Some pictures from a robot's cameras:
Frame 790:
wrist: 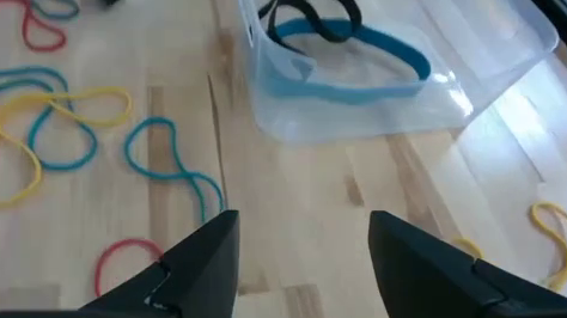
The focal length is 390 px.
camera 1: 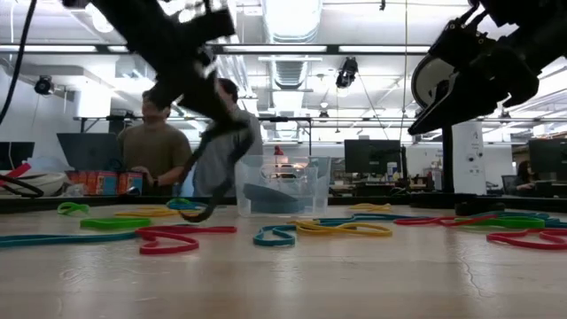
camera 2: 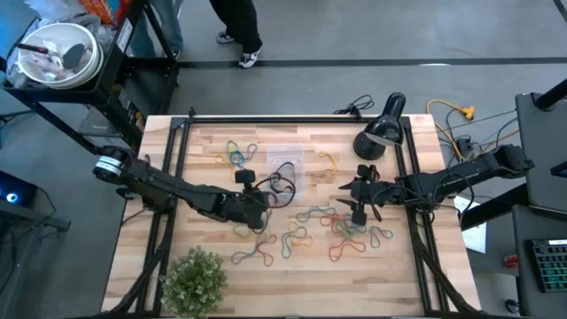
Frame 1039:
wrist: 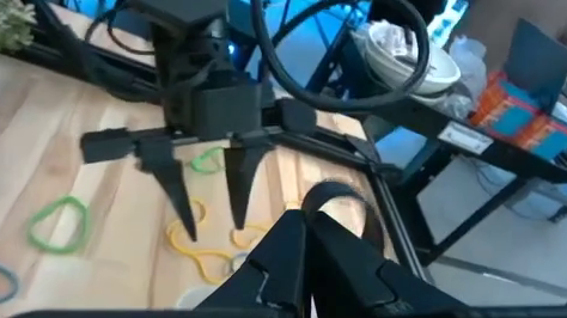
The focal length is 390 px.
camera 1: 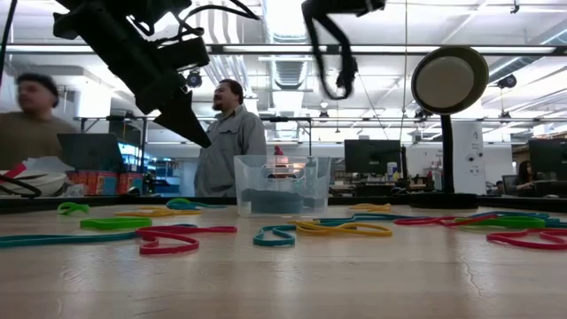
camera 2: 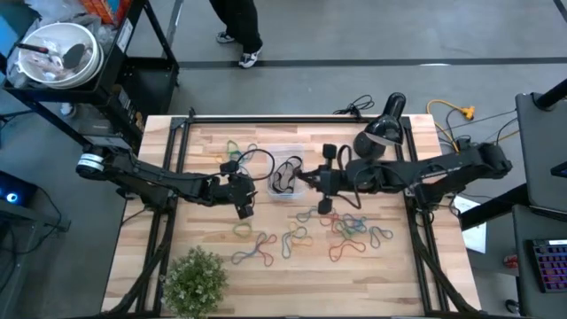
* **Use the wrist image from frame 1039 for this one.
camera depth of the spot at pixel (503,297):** 209.2 centimeters
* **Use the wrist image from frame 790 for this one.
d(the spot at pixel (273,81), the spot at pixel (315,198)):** 8.7 centimeters
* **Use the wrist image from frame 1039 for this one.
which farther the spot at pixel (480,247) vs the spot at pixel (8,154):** the spot at pixel (480,247)
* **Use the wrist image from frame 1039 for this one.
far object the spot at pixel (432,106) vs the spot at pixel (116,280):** the spot at pixel (432,106)
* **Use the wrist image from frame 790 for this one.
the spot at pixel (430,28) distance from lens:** 37.8 centimeters
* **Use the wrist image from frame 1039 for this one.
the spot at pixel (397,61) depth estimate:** 113.8 centimeters
